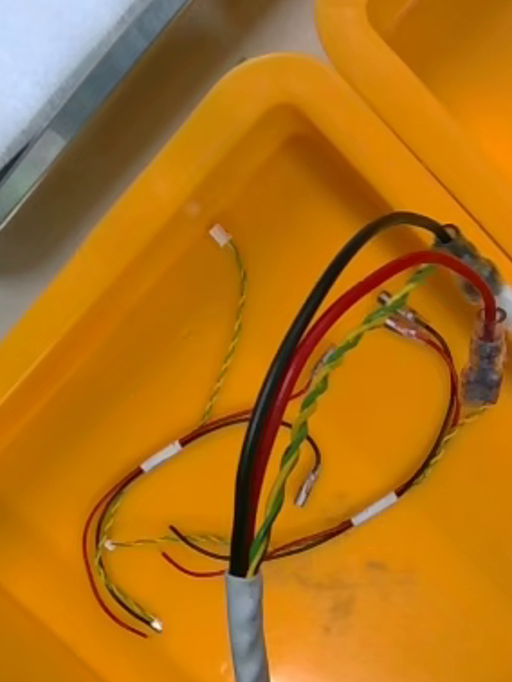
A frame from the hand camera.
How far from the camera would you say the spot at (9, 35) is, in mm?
289

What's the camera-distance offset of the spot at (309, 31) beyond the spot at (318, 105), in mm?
58

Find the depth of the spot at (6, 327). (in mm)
328

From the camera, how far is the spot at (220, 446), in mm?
320

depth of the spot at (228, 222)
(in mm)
297

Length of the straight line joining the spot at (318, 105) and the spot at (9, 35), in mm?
143

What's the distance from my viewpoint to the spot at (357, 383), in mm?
304

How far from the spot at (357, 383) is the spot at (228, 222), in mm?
86

